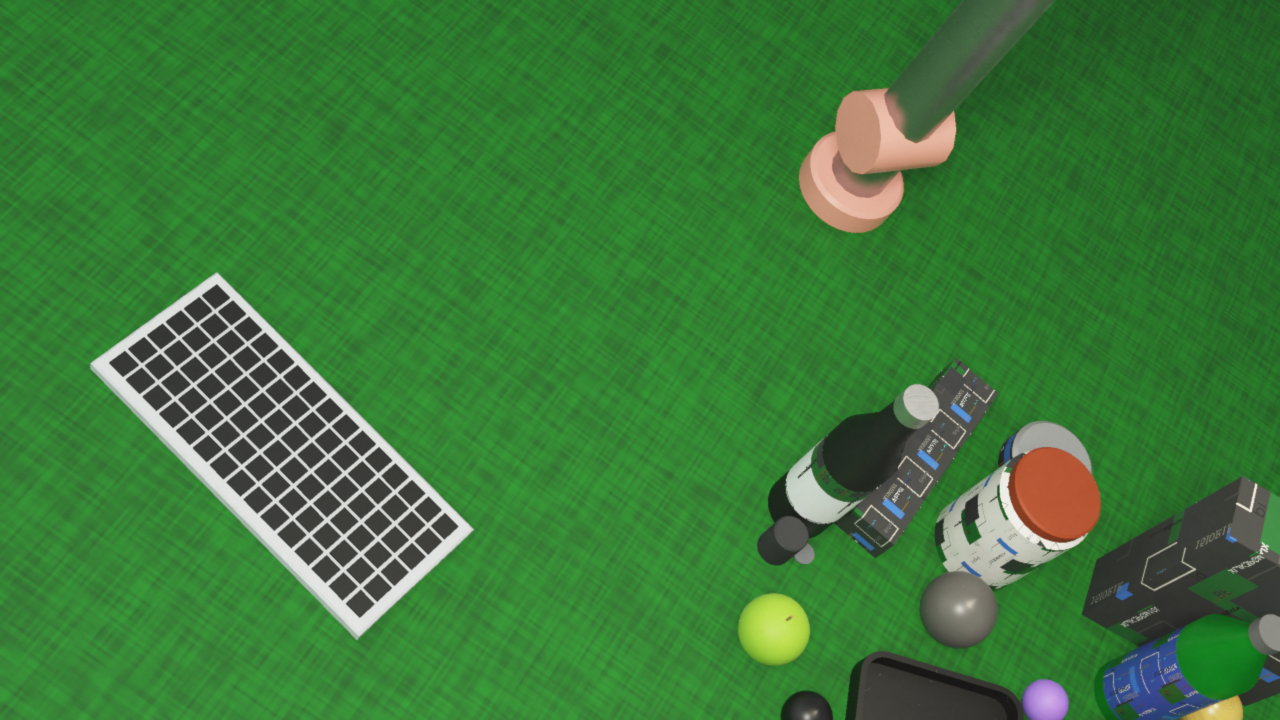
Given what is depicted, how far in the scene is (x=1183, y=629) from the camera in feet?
4.45

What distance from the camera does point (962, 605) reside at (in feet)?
4.48

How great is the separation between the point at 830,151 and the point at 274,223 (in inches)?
21.33

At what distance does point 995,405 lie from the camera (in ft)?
5.09

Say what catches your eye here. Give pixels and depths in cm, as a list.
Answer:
- bottle (1187,669): 133.1 cm
- jar (1019,517): 134.3 cm

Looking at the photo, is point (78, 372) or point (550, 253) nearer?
point (78, 372)

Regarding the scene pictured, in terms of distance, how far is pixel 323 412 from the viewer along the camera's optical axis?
4.276 ft

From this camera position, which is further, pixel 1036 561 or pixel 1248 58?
pixel 1248 58

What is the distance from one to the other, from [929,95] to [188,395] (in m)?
0.68

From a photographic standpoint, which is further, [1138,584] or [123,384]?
[1138,584]

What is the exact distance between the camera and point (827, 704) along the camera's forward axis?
1314 millimetres

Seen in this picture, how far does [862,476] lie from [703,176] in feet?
1.29

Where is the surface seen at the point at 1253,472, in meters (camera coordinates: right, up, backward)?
(0.616, -0.113, -1.620)

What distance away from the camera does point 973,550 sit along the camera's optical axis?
1.40 metres

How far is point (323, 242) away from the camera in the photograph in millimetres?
1389

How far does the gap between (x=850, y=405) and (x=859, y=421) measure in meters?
0.20

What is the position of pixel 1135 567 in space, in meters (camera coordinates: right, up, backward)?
(0.438, -0.183, -1.425)

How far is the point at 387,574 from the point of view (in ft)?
4.14
